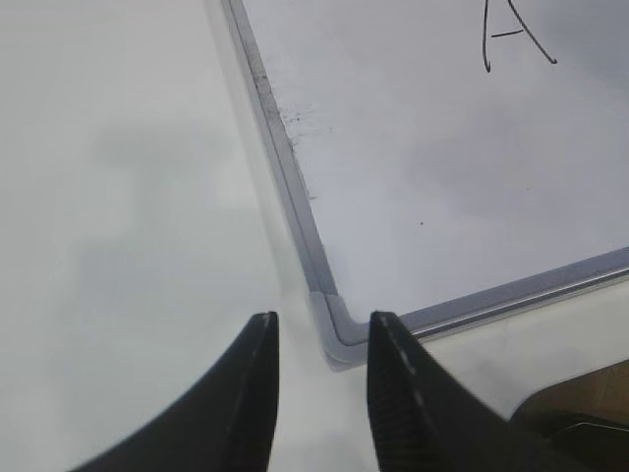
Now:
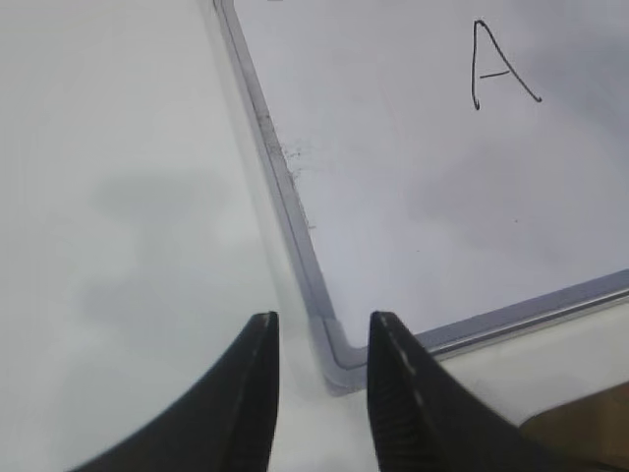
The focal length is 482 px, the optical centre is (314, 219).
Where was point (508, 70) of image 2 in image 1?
[522, 29]
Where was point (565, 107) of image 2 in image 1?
[580, 70]
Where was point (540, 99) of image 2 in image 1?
[555, 61]
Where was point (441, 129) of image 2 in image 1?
[449, 92]
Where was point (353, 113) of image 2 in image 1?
[356, 74]
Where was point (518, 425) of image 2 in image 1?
[520, 404]
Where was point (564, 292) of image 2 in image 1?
[573, 267]
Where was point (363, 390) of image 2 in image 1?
[364, 366]
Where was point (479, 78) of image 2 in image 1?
[490, 37]
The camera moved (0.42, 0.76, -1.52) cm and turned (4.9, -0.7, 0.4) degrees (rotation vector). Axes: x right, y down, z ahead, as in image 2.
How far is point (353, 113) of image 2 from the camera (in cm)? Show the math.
Same point in image 1: (356, 74)
Lens distortion: small
With the camera's turn undone = (356, 74) rotated by (-4.9, 0.7, -0.4) degrees = (360, 117)
Disparity in x = 360 − 353 = 7 px, too small to triangulate
Depth ≈ 40.7 cm
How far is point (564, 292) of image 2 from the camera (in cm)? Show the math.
Same point in image 1: (573, 267)
Lens distortion: small
With the camera's turn undone = (573, 267) rotated by (-4.9, 0.7, -0.4) degrees = (584, 308)
Disparity in x = 584 − 564 = 20 px
Pixels from centre = 584 − 314 = 270 px
Depth = (focal length × move right − pixels from centre × move ahead) / disparity = (482 × 0.42 − 270 × (-1.52)) / 20 = (202.44 − (-410.4)) / 20 = 612.84 / 20 = 30.6 cm
